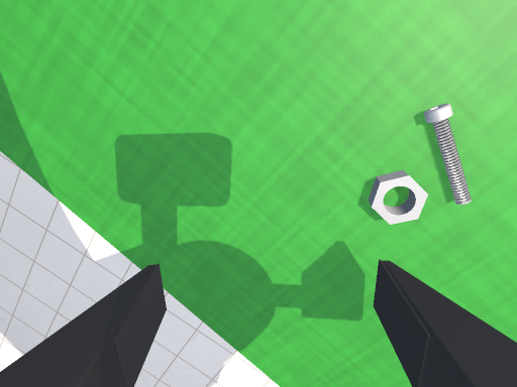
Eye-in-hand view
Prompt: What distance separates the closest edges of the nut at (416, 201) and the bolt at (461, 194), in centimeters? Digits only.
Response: 0.8

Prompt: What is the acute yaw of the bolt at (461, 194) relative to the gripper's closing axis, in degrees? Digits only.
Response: 68

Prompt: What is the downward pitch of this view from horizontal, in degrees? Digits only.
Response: 69

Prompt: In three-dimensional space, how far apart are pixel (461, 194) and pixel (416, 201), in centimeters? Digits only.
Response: 1.5

